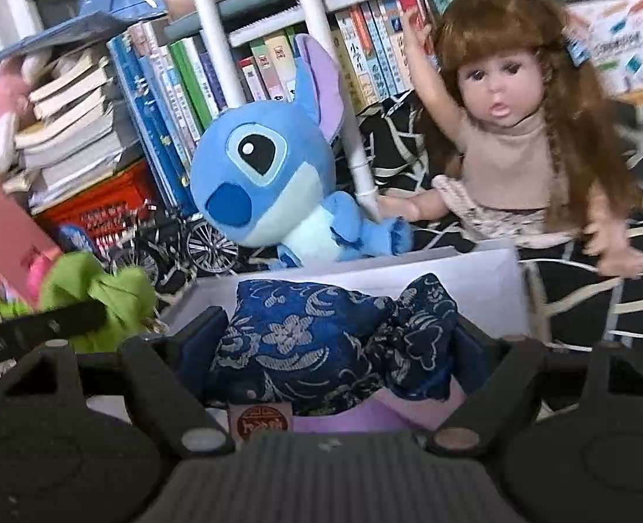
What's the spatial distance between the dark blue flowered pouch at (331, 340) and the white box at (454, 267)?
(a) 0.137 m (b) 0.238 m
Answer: b
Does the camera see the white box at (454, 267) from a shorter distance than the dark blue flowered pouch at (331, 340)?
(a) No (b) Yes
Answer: a
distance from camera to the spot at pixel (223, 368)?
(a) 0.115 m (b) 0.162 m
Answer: a
